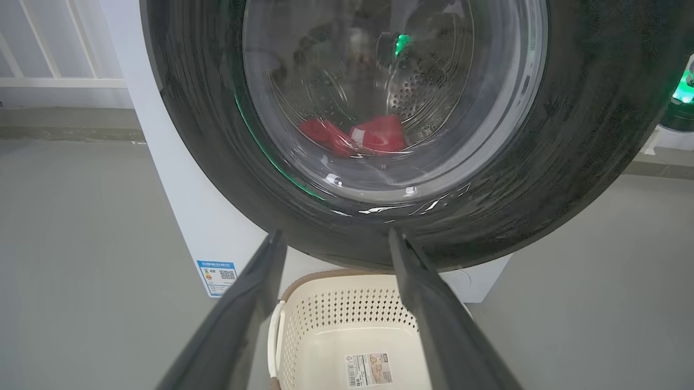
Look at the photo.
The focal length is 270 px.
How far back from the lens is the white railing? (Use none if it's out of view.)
95.3 cm.
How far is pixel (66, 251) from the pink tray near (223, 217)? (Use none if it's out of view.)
none
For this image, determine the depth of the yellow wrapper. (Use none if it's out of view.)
none
